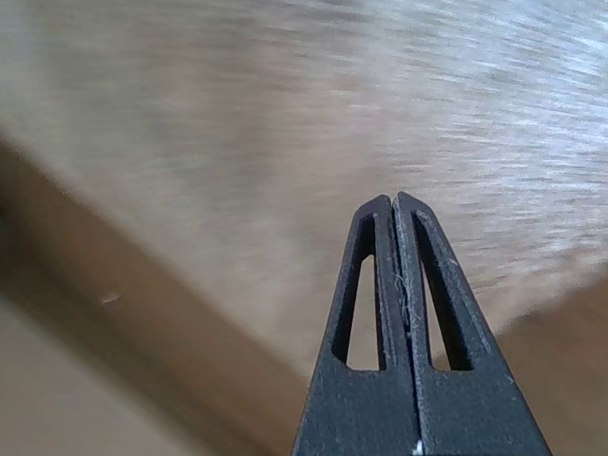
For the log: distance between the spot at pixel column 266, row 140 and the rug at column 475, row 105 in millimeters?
107 mm
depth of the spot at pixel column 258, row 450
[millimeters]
758 mm
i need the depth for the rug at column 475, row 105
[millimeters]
154 mm
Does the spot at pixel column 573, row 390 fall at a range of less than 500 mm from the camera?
yes
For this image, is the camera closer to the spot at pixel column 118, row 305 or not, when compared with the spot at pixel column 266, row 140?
no
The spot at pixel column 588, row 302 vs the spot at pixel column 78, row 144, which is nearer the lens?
the spot at pixel column 588, row 302
